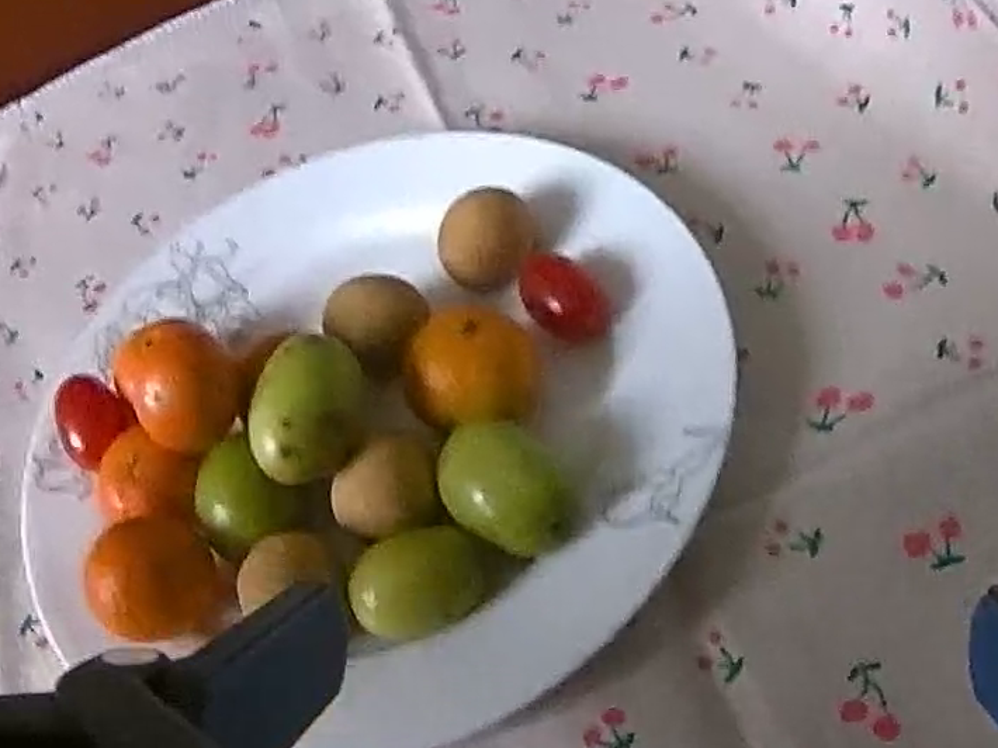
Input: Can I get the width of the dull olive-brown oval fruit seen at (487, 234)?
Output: 2.5 centimetres.
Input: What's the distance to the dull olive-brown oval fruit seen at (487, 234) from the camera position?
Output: 27.8 centimetres.
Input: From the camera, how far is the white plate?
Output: 25.3 centimetres.
